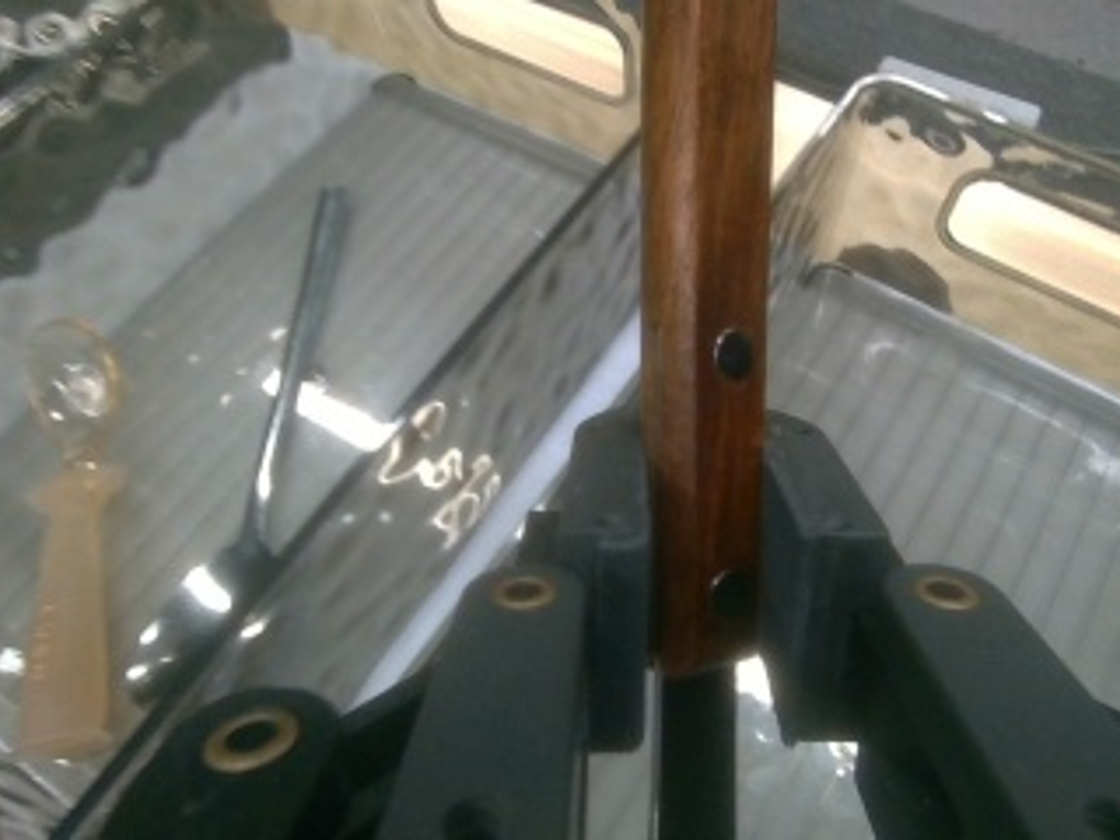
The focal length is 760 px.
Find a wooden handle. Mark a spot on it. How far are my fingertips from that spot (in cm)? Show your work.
Where the fingertips would meet: at (686, 465), depth ≈ 11.2 cm
Wooden handle: at (68, 680), depth ≈ 19.8 cm
Forward = object depth - fingertip depth = 19.8 - 11.2 = 8.6 cm
Right of the fingertips ≈ -15.5 cm
Down from the fingertips ≈ 6.2 cm
Distance = sqrt(forward^2 + right^2 + down^2) = sqrt(8.6^2 + (-15.5)^2 + 6.2^2) = 18.8 cm
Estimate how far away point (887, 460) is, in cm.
23.2
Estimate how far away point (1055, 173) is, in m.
0.19
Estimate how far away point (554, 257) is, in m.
0.18
